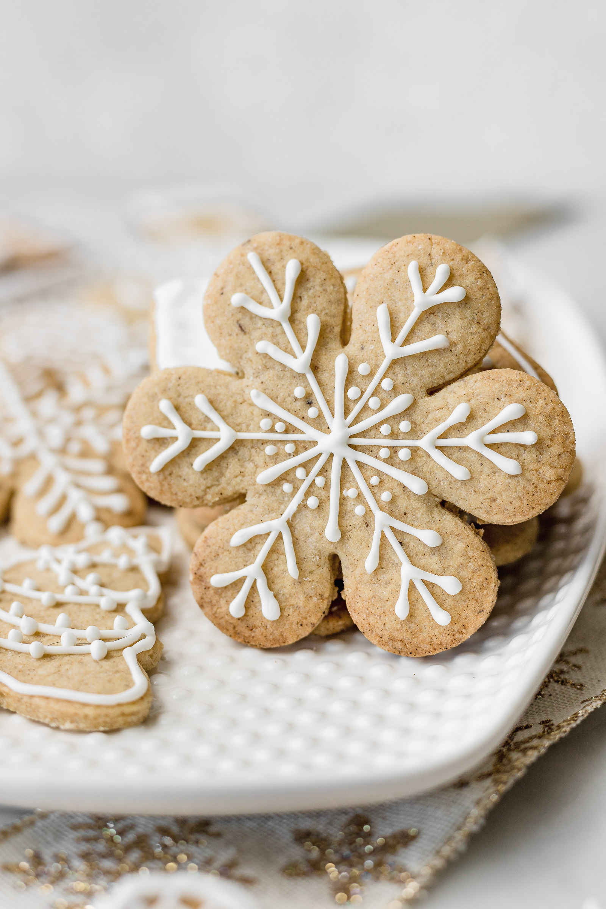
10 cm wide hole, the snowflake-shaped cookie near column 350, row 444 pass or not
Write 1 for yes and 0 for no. 1
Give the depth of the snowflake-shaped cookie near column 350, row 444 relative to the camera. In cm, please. 25.0 cm
